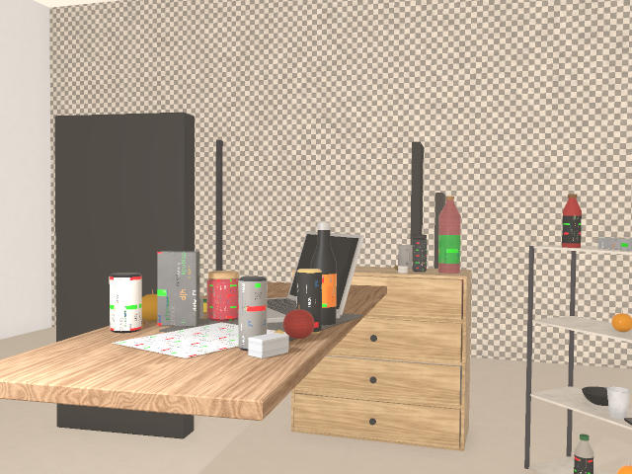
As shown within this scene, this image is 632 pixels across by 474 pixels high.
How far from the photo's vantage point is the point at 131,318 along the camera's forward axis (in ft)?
4.437

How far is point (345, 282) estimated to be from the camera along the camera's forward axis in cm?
156.4

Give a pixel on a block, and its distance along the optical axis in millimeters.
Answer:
(268, 345), 1133 millimeters

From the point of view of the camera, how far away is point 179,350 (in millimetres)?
1180

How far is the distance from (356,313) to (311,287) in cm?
33.9

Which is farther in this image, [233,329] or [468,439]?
[468,439]

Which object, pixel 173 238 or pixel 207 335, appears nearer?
pixel 207 335

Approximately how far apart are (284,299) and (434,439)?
112.5 centimetres

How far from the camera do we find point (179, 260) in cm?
142.2

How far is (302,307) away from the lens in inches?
52.75

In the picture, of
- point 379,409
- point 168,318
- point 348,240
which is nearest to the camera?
point 168,318

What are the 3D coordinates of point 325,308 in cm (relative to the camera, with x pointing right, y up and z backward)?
(2.1, -16.1, -145.4)

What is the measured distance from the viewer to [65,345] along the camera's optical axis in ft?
4.019

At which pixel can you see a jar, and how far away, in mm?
(222, 295), 1485 mm

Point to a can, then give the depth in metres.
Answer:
[125, 302], 1.346 metres

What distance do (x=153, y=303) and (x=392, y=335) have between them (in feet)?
4.293

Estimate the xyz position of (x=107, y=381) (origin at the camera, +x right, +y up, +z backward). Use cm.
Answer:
(-31.3, -21.7, -96.6)

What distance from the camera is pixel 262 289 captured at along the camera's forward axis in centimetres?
118.5

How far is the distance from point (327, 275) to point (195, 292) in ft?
0.972

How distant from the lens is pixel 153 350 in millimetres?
1178
